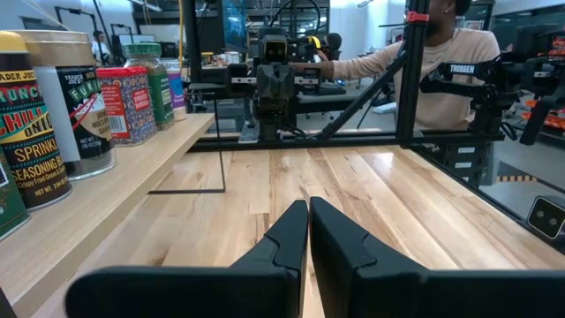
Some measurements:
Relative to the camera, the spot at [2, 152] sits at a depth of 17.0 cm.
Looking at the spot at [151, 56] and the spot at [79, 215], the camera sits closer to the spot at [79, 215].
The spot at [151, 56] lies at a distance from the spot at [269, 144] of about 45.2 cm.
